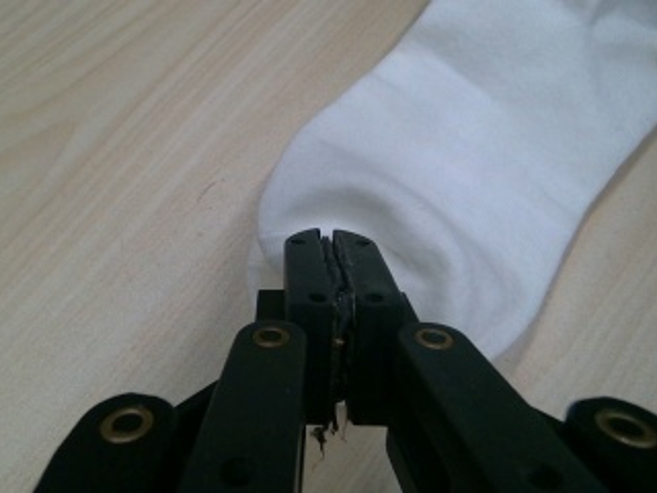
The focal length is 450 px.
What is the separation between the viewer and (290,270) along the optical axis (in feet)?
0.28

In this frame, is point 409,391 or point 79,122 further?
point 79,122

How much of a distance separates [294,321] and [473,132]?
8.9 cm

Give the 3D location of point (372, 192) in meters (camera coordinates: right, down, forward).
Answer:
(0.010, -0.013, 0.110)

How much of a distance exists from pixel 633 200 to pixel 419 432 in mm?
134

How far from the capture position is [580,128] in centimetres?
13.9

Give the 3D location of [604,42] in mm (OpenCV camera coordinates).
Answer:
(89, -66, 152)

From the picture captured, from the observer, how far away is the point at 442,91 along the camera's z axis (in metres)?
0.14

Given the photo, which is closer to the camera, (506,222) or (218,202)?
(506,222)

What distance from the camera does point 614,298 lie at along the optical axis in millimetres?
145

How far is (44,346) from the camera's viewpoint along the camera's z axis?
12.7 centimetres

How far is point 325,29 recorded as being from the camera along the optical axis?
18.2 centimetres

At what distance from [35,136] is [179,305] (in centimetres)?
8.7

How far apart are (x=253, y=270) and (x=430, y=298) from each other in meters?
0.06

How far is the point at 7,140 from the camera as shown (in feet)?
0.50

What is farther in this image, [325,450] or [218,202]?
[218,202]

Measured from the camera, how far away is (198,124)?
0.526 ft

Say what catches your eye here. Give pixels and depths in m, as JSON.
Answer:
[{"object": "sock", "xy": [471, 155], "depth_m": 0.130}]
